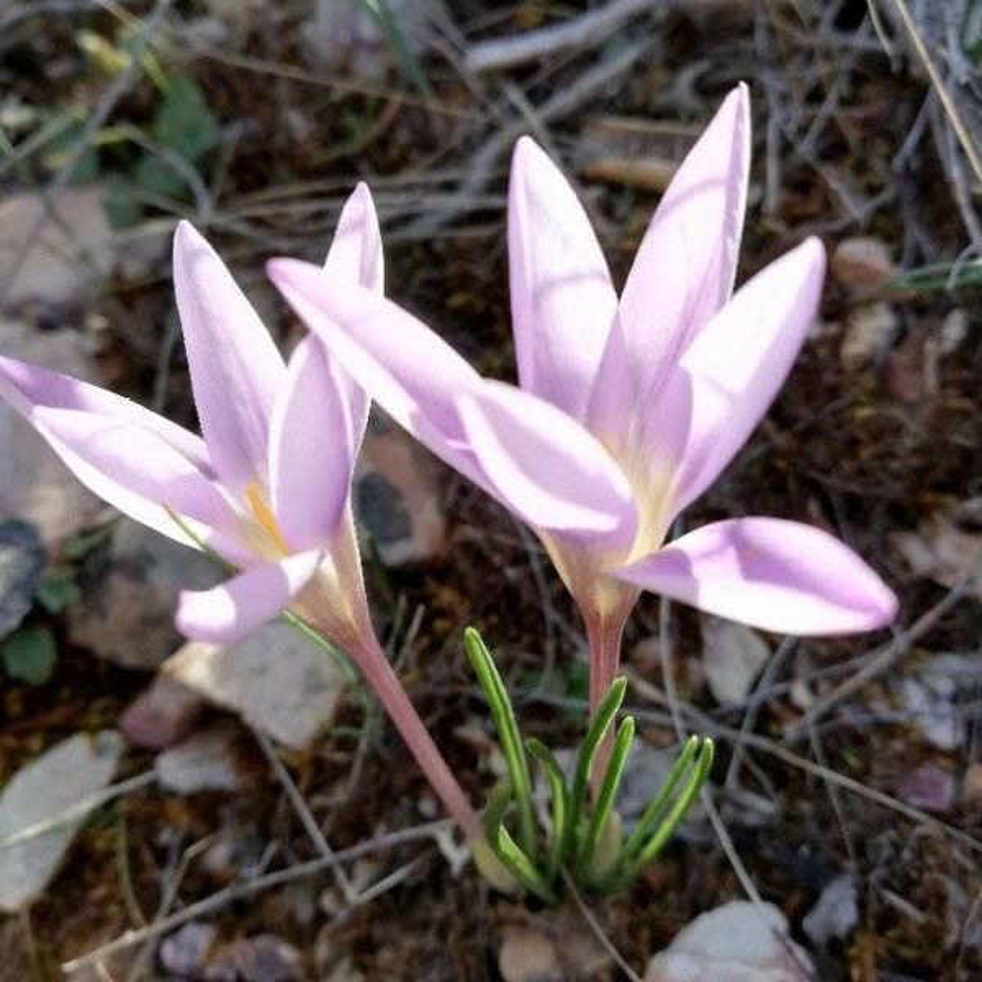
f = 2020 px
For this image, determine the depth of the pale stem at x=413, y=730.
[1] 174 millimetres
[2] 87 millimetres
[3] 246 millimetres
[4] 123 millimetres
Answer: [3] 246 millimetres
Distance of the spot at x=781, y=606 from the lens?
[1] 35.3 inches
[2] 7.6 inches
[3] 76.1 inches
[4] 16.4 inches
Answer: [2] 7.6 inches
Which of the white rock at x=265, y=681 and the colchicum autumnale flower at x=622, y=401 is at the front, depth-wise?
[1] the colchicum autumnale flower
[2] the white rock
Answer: [1] the colchicum autumnale flower
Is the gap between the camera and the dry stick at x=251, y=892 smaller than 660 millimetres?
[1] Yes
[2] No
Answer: [1] Yes
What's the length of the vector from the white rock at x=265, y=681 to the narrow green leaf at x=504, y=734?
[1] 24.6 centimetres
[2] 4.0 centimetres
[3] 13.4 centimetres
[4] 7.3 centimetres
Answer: [4] 7.3 centimetres
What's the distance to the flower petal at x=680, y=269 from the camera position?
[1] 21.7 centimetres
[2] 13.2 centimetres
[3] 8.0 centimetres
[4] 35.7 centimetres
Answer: [1] 21.7 centimetres
